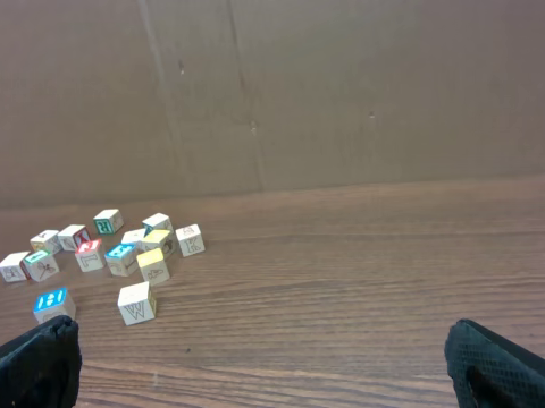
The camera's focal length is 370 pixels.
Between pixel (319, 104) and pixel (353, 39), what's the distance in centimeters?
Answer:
About 10.5 cm apart.
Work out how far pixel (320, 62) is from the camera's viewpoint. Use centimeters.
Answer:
The camera is 55.2 cm from pixel (320, 62).
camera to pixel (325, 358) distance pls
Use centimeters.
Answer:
Estimated at 31.2 cm.
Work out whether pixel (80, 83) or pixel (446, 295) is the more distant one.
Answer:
It would be pixel (80, 83).
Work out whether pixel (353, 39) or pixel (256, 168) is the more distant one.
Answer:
Pixel (256, 168) is the farther one.
